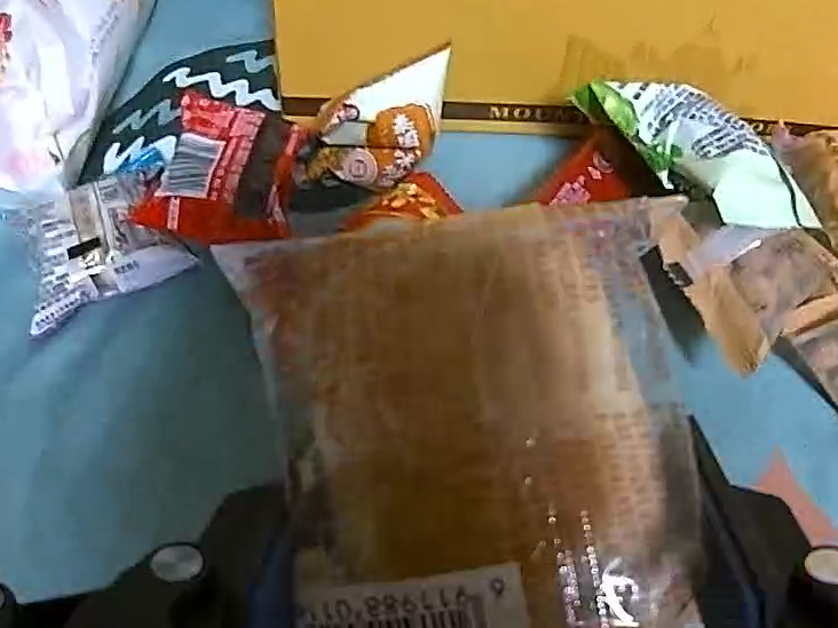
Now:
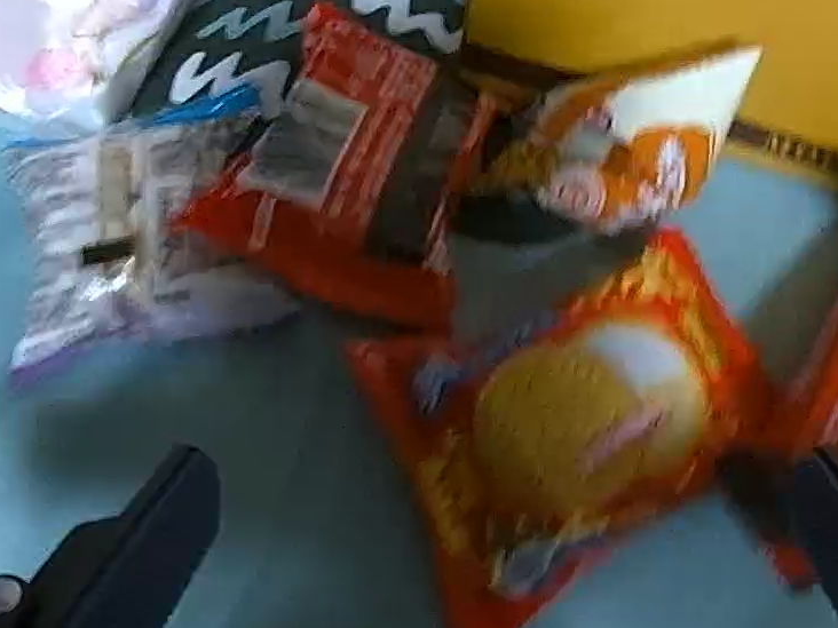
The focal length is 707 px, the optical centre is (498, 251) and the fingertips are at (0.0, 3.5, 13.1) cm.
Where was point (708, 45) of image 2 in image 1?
[425, 58]
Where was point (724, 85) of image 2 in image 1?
[429, 74]
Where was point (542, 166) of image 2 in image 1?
[337, 157]
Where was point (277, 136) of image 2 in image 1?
[174, 167]
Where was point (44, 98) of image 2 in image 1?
[22, 180]
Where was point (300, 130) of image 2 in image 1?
[186, 160]
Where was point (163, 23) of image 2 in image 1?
[91, 123]
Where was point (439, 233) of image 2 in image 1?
[275, 201]
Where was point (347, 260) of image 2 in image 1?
[224, 224]
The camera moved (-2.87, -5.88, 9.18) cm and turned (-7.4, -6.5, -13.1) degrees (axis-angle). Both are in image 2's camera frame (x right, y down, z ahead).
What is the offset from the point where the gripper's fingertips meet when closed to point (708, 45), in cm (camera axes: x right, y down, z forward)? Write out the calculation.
Same point in image 1: (425, 58)
Lens distortion: too large to triangulate
Depth by eye ≈ 16.4 cm
Right of the camera ≈ 5.2 cm
Down from the camera ≈ -5.1 cm
From the fingertips = (right, down, depth) - fingertips = (5.2, -5.1, 16.4) - (0.0, 3.5, 13.1) = (5.2, -8.6, 3.3) cm
Between the fingers? no
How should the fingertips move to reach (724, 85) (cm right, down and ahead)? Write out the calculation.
Same point in image 1: (429, 74)
Lens distortion: too large to triangulate
Depth by eye ≈ 14.4 cm
Right of the camera ≈ 4.9 cm
Down from the camera ≈ -3.6 cm
From the fingertips = (right, down, depth) - fingertips = (4.9, -3.6, 14.4) - (0.0, 3.5, 13.1) = (4.9, -7.1, 1.3) cm
Between the fingers? no
